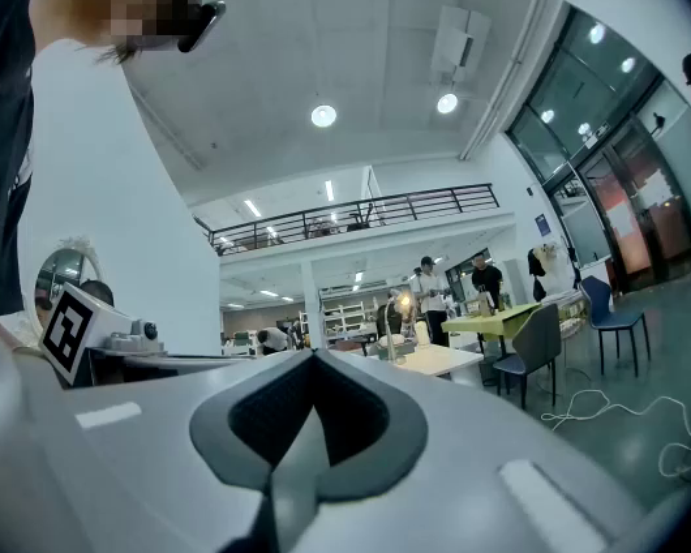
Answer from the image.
Roughly how far is point (181, 161) from point (313, 338) in the actual scene? Answer in cm.
Answer: About 591 cm.
Can you tell if point (359, 175) is closer to the camera than point (313, 338)?
Answer: Nope.
Please tell me the depth of point (253, 239) as seen from the camera. Answer in cm.
Answer: About 454 cm.
Quick one: depth of point (267, 268)? Answer in cm.
Answer: About 398 cm.
What distance is there between point (359, 175) and point (423, 208)? Answer in cm.
Answer: About 258 cm.
